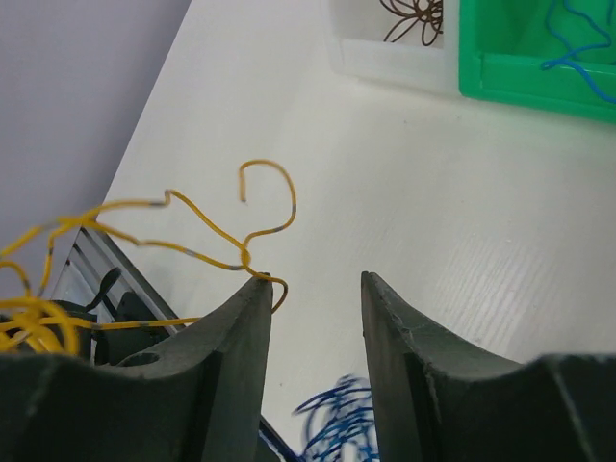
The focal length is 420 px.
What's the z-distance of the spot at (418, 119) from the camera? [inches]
Depth: 12.5 in.
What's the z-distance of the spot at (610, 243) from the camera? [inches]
Depth: 8.7 in.
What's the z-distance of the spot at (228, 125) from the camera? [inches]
Depth: 18.6 in.
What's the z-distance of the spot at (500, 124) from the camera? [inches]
Depth: 10.8 in.
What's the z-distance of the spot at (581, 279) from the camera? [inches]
Depth: 8.9 in.
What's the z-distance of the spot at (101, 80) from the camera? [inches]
Depth: 24.0 in.
